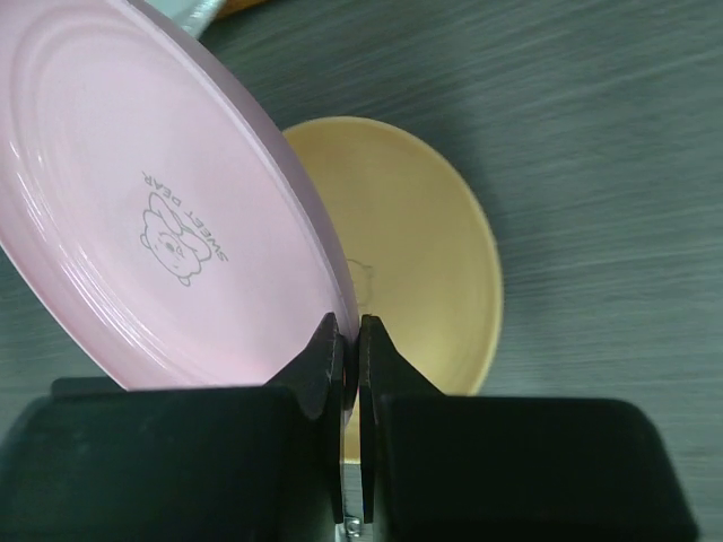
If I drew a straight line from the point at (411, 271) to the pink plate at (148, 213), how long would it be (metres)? 0.141
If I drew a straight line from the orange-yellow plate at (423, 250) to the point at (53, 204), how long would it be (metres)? 0.187
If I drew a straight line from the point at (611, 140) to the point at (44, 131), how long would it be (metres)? 0.264
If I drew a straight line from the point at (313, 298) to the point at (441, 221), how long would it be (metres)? 0.115
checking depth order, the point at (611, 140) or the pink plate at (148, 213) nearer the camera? pink plate at (148, 213)
